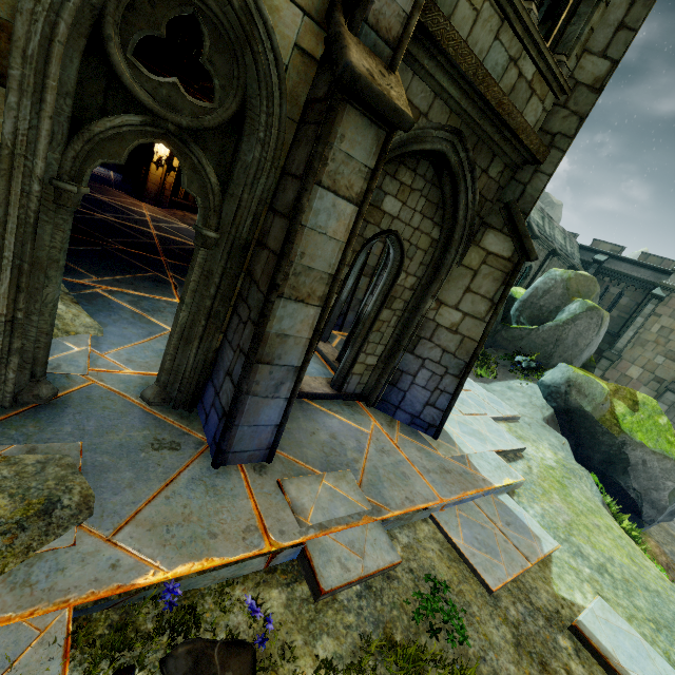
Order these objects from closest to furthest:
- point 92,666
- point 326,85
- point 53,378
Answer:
point 92,666 < point 326,85 < point 53,378

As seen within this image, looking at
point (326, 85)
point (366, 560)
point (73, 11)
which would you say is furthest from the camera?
point (366, 560)

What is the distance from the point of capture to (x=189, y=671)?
215 centimetres

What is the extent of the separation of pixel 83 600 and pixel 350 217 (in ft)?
11.9

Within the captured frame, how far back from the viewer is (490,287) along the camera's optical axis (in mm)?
5535

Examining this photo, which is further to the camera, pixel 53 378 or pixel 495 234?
pixel 495 234

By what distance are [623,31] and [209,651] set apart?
8.02 metres

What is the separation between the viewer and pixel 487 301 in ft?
18.4

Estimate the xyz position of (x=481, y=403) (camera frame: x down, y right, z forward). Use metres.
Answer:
(1.90, 4.15, 9.73)

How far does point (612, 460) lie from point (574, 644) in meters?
8.66

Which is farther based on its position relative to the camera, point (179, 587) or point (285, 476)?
point (285, 476)

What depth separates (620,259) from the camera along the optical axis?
24.0 metres

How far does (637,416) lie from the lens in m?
10.6

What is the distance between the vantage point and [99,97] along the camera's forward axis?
2643mm

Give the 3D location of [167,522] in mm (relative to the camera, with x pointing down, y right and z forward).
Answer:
(1599, -1472, 2916)

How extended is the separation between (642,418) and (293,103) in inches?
525

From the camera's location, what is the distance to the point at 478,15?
3656 millimetres

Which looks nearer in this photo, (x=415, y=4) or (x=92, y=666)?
(x=92, y=666)

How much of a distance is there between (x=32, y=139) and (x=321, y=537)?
4.17 metres

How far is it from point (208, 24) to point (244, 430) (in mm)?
3675

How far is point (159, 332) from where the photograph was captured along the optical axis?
5613 mm

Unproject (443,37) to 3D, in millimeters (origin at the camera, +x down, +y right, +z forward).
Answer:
(-2973, 1050, 3344)

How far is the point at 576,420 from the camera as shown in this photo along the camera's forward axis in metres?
10.9
